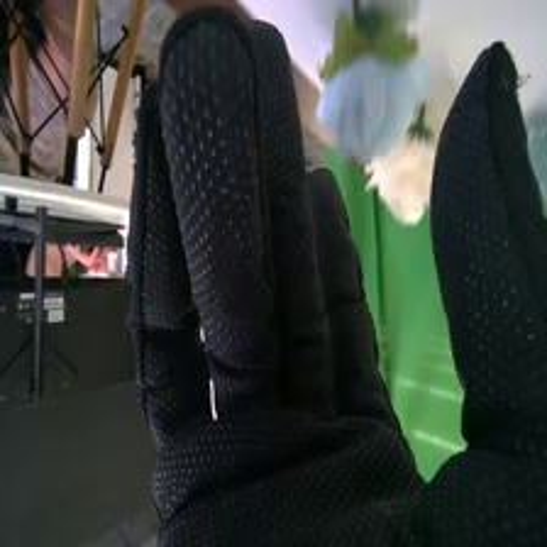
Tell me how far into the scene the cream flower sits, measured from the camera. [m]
about 0.177 meters
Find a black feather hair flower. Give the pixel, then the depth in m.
no black feather hair flower visible
